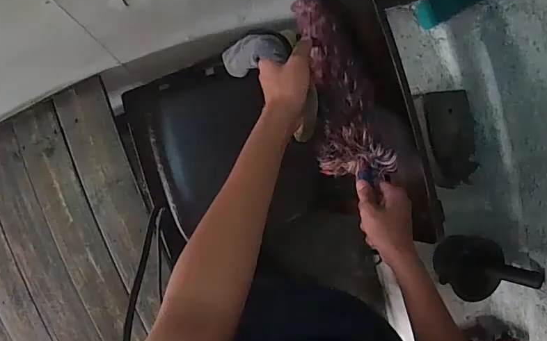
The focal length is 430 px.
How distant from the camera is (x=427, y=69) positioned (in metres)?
0.986

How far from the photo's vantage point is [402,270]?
47.7cm

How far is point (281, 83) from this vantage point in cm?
49.8

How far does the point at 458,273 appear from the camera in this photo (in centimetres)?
91.8

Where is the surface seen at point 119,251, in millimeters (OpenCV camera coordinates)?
(-292, 148, 759)

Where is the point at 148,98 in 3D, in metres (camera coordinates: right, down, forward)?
(-0.295, -0.176, 0.982)

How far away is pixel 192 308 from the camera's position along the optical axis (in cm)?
32.8

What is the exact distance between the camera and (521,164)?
79.8 centimetres

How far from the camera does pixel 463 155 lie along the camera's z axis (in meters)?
0.895

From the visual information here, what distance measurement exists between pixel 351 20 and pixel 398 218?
35.4 cm

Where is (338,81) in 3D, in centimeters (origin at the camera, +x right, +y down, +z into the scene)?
(9.7, -13.4, 62.6)

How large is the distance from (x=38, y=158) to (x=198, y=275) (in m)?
0.555

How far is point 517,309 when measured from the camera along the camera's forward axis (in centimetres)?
90.6

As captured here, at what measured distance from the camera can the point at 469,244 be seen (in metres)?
0.939
